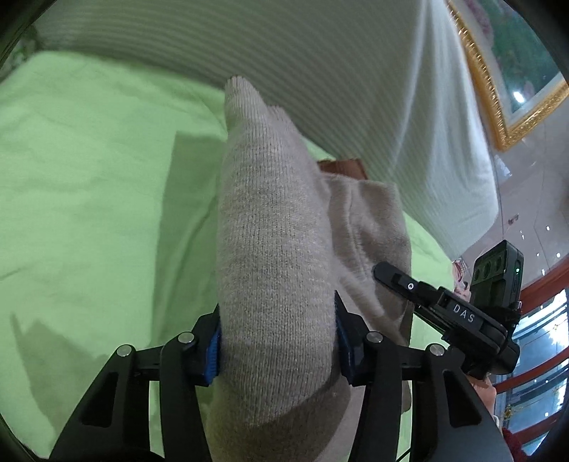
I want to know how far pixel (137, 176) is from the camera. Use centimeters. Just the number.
15.6
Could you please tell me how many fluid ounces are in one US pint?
16 fluid ounces
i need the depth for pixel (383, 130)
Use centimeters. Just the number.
27.3
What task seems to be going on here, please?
A soft grey fabric item is being gripped and held over a pale green surface.
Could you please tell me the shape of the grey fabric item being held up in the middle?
Long and rounded, narrowing upwards
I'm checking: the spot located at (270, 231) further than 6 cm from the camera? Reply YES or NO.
YES
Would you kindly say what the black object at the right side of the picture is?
It is a black power tool or gripper-like device with white lettering on it.
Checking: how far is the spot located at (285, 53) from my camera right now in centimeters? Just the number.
18.1
